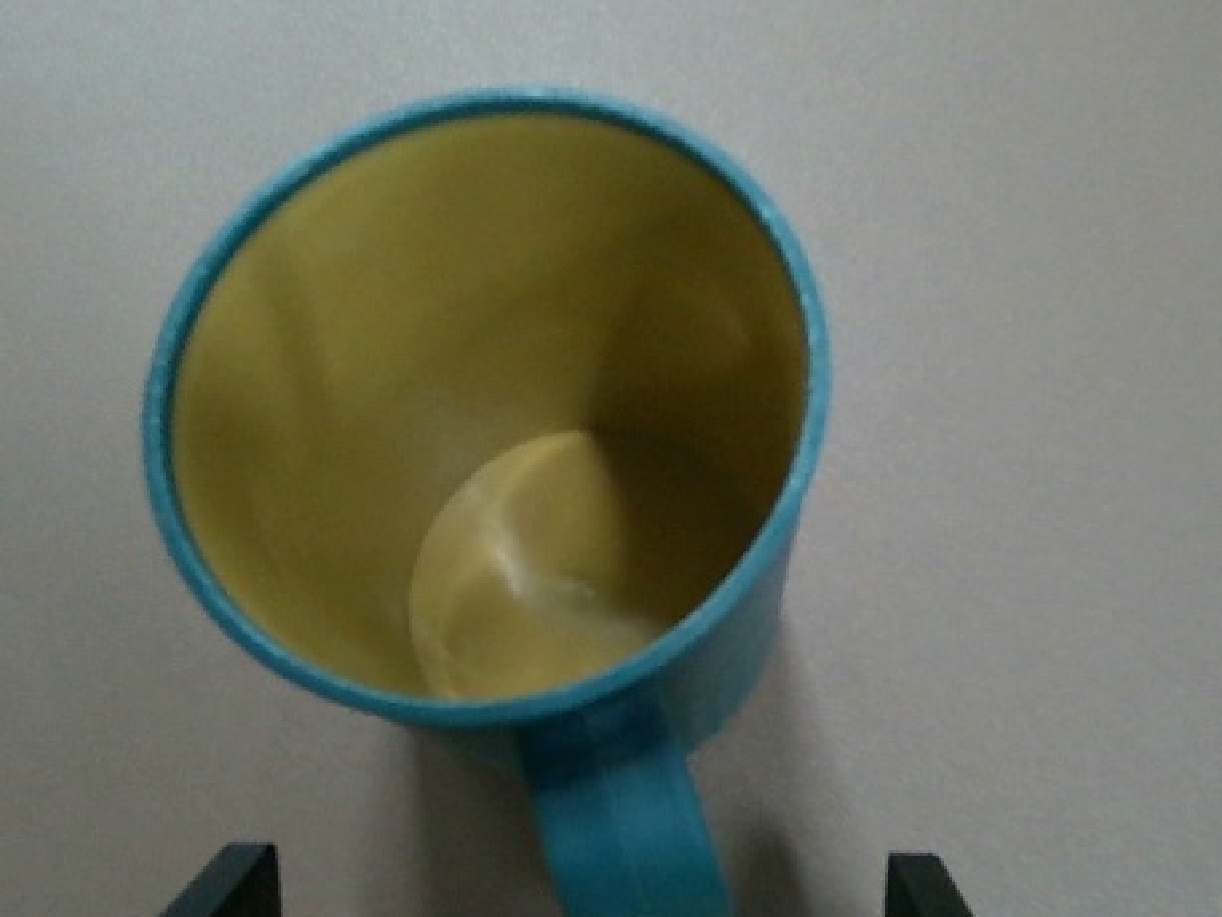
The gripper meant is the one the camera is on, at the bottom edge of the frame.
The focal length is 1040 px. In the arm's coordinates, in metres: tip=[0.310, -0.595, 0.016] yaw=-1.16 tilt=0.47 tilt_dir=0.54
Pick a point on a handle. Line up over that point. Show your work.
Handle: at (632, 859)
Spot straight below the gripper: (605, 911)
Offset right in the picture ~ 0.013 m
Offset up in the picture ~ 0.004 m
Picture right, in the arm's axes = (cos(yaw), sin(yaw)) = (cos(-1.16), sin(-1.16)) = (0.399, -0.917)
Picture up, in the arm's axes = (-sin(yaw), cos(yaw)) = (0.917, 0.399)
Move = offset right * picture right + offset up * picture up = 0.013 * (0.399, -0.917) + 0.004 * (0.917, 0.399) = (0.009, -0.010) m
Goal = tip + move = (0.310, -0.595) + (0.009, -0.010) = (0.319, -0.605) m
Length of the move = sqrt(0.009**2 + (-0.010)**2) = 0.013 m
Lined up to begin with (within 0.02 m)? 0.013 < 0.02, so yes
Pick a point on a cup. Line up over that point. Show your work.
Cup: at (485, 405)
Spot straight below the gripper: (605, 911)
Offset right in the picture ~ -0.020 m
Offset up in the picture ~ 0.092 m
Picture right, in the arm's axes = (cos(yaw), sin(yaw)) = (cos(-1.16), sin(-1.16)) = (0.399, -0.917)
Picture up, in the arm's axes = (-sin(yaw), cos(yaw)) = (0.917, 0.399)
Move = offset right * picture right + offset up * picture up = -0.020 * (0.399, -0.917) + 0.092 * (0.917, 0.399) = (0.076, 0.055) m
Goal = tip + move = (0.310, -0.595) + (0.076, 0.055) = (0.386, -0.540) m
Length of the move = sqrt(0.076**2 + 0.055**2) = 0.094 m
Lined up to begin with (within 0.02 m)? 0.094 >= 0.02, so no
